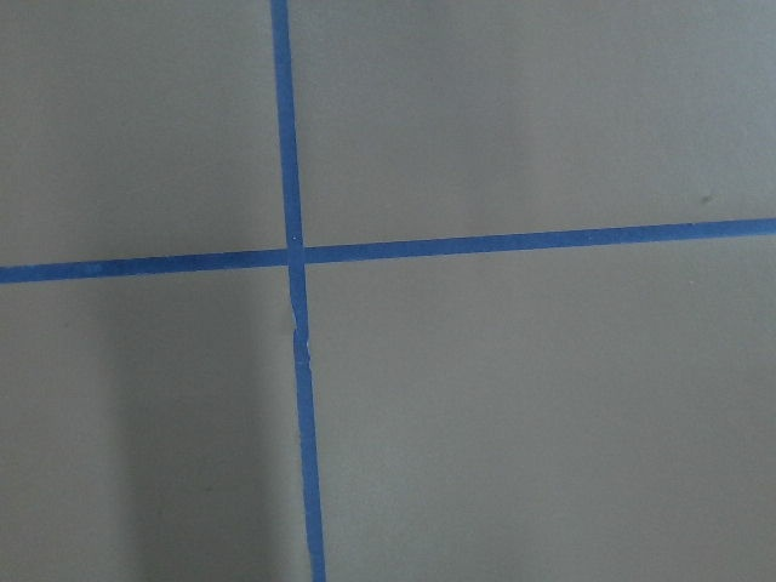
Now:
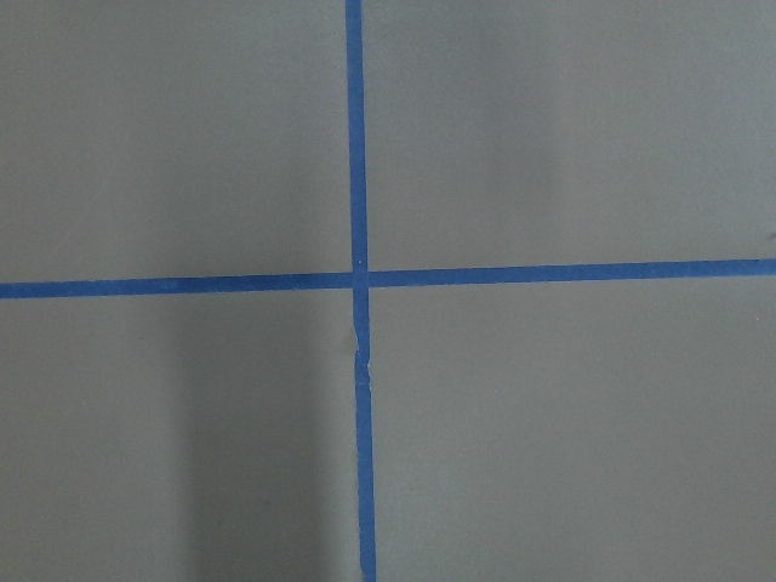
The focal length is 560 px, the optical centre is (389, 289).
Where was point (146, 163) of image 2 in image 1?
[61, 139]
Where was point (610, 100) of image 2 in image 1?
[543, 65]
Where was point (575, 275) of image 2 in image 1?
[513, 245]
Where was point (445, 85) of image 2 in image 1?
[376, 52]
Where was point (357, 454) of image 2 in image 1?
[299, 434]
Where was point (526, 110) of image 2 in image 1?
[460, 77]
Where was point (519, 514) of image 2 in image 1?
[465, 486]
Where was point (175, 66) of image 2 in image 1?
[88, 35]
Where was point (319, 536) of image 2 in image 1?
[264, 520]
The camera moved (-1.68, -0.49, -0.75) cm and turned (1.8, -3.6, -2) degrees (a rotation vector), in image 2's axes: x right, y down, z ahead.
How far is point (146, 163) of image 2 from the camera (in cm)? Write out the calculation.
Match in image 1: (61, 139)
Lens distortion: small
Corrected for the turn = (61, 139) rotated by (-1.8, 3.6, 2) degrees = (114, 152)
Disparity in x = 114 - 146 = -32 px
Pixels from centre = 114 - 389 = -275 px
Depth = (focal length * move right - pixels from centre * move ahead) / disparity = (560 * (-1.68) - (-275) * (-0.75)) / (-32) = (-940.8 - 206.25) / (-32) = -1147.05 / (-32) = 35.8 cm
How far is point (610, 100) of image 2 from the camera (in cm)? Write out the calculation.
Match in image 1: (543, 65)
Lens distortion: small
Corrected for the turn = (543, 65) rotated by (-1.8, 3.6, 2) degrees = (587, 87)
Disparity in x = 587 - 610 = -23 px
Pixels from centre = 587 - 389 = 198 px
Depth = (focal length * move right - pixels from centre * move ahead) / disparity = (560 * (-1.68) - 198 * (-0.75)) / (-23) = (-940.8 - (-148.5)) / (-23) = -792.3 / (-23) = 34.4 cm
